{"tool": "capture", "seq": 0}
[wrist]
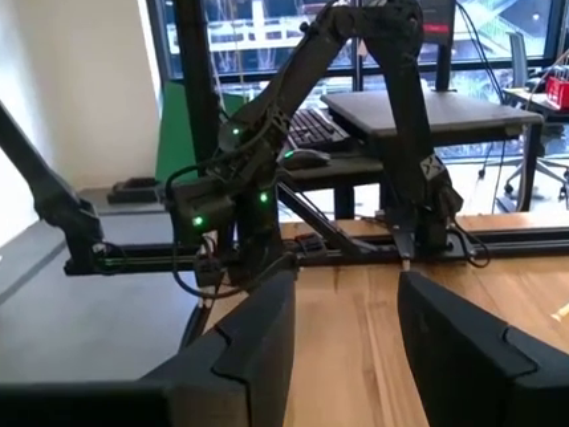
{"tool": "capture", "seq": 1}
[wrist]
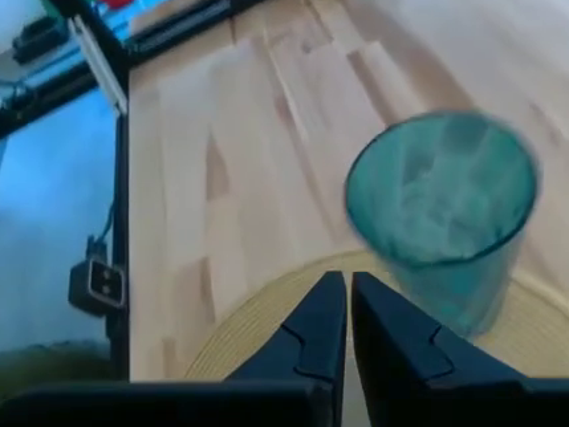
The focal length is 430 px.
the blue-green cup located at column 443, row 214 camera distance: 0.9 ft
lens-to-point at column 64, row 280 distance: 6.2 ft
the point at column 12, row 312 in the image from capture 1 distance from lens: 6.3 ft
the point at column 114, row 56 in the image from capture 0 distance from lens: 11.4 ft
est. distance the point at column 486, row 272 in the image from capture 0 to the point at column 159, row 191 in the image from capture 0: 10.8 ft
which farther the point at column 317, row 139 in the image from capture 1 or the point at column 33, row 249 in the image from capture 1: The point at column 33, row 249 in the image from capture 1
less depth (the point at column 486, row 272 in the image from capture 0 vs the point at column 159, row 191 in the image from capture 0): The point at column 486, row 272 in the image from capture 0
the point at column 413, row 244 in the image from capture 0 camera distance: 2.4 ft
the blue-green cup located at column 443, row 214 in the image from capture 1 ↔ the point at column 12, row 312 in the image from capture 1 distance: 7.0 ft
